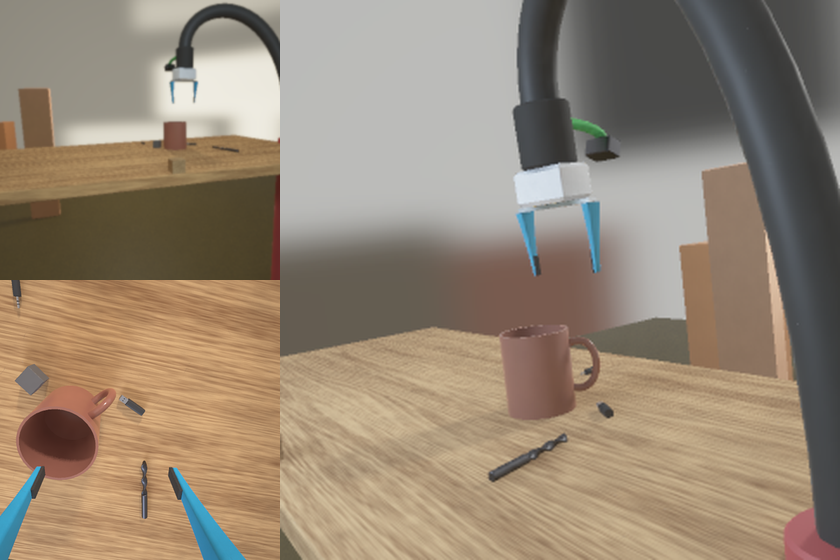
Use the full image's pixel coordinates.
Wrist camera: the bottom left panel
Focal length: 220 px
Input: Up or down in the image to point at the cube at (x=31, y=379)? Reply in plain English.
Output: Go up to aim at the cube at (x=31, y=379).
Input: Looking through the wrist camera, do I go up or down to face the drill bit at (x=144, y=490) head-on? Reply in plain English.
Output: Direction: down.
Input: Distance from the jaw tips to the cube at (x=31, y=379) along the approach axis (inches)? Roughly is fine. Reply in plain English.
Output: Approximately 6 inches.
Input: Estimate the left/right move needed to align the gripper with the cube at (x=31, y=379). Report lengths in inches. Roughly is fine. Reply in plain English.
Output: Looks like 4 inches to the left.
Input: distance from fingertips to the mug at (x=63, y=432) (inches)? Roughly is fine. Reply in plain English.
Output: Something like 7 inches.
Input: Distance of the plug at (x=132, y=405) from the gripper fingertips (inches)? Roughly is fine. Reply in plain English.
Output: Looks like 7 inches.
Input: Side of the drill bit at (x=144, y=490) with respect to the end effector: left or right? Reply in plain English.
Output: It's right for the drill bit at (x=144, y=490).
